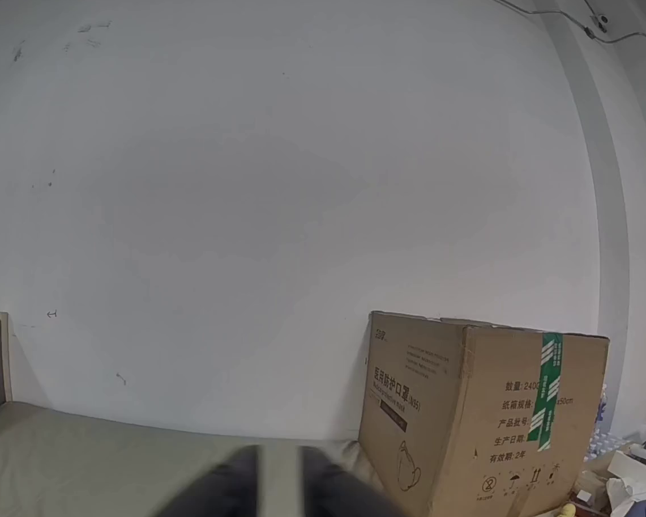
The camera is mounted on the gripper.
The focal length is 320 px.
From the camera, how far is pixel x=114, y=341? Reply in plain English.
=> The depth of pixel x=114, y=341 is 1.001 m.
I'm trying to figure out if pixel x=339, y=272 or pixel x=219, y=444 is closer to the camera. Which? Reply in plain English.
=> Of pixel x=219, y=444 and pixel x=339, y=272, the one nearer the lens is pixel x=219, y=444.
Depth reading at pixel x=64, y=333? Reply in plain English.
=> Relative to the camera, pixel x=64, y=333 sits at a depth of 0.960 m.
Let me check the distance from pixel x=427, y=350 to pixel x=219, y=444. Reply in plain English.
=> The estimated distance from pixel x=219, y=444 to pixel x=427, y=350 is 0.748 m.
